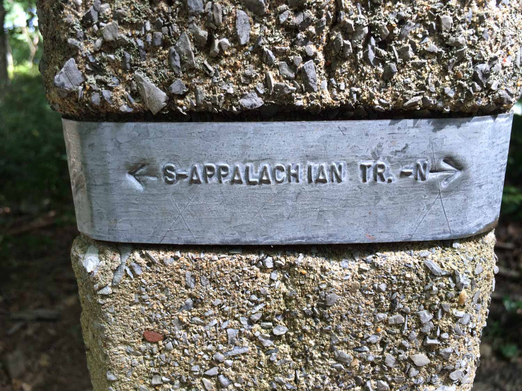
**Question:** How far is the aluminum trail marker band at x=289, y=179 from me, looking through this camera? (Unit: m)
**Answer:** The distance from the camera to the aluminum trail marker band at x=289, y=179 is 0.206 metres.

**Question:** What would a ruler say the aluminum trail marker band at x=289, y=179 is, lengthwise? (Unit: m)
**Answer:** Measured along its longest side, the aluminum trail marker band at x=289, y=179 is about 0.138 metres.

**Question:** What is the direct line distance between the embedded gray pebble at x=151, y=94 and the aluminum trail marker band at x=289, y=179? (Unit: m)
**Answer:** Between the embedded gray pebble at x=151, y=94 and the aluminum trail marker band at x=289, y=179, the distance is 0.051 metres.

